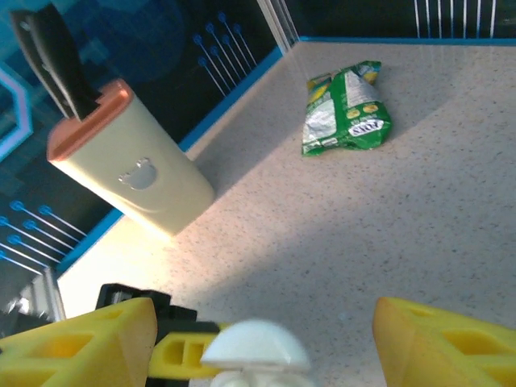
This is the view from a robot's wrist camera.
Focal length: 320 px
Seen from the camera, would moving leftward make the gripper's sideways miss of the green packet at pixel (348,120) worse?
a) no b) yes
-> b
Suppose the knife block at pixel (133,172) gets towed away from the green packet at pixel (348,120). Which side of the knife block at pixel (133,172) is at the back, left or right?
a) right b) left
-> a
